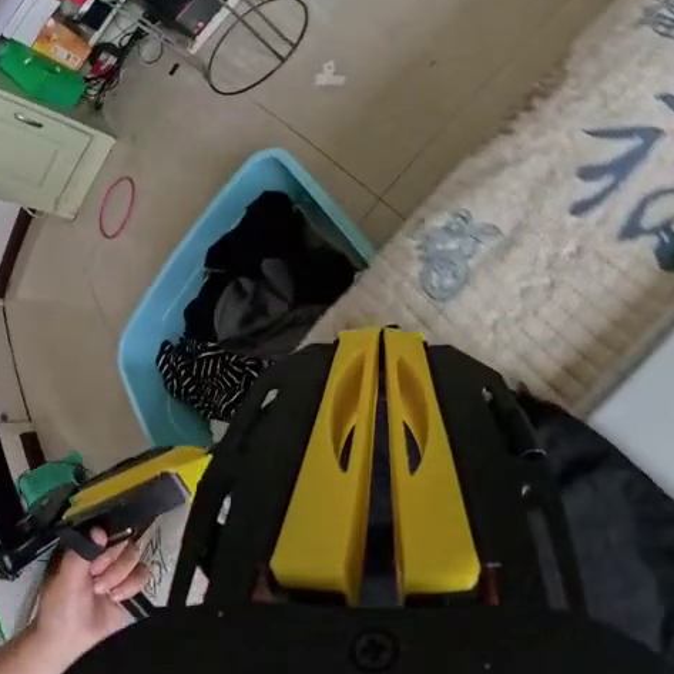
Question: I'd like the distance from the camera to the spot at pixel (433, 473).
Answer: 0.074 m

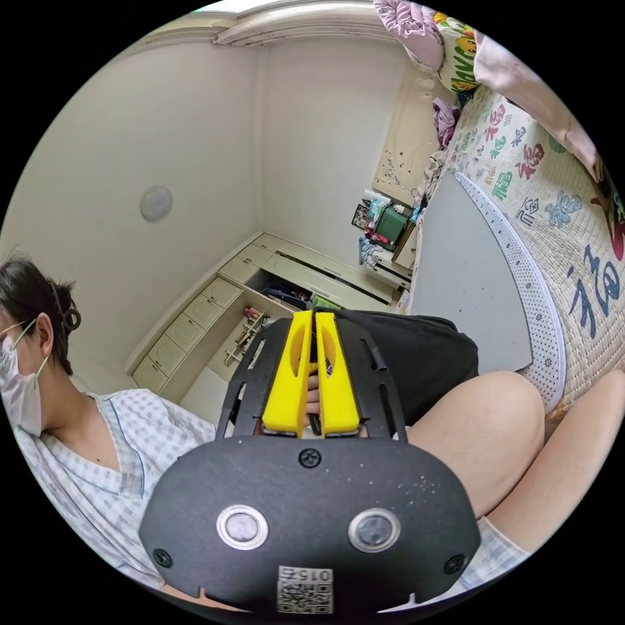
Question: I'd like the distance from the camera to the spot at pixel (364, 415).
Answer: 0.060 m

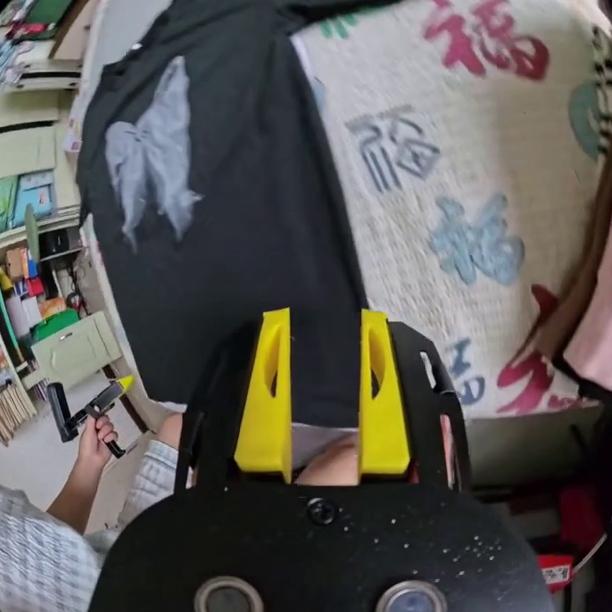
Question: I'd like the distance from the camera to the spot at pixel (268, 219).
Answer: 0.172 m

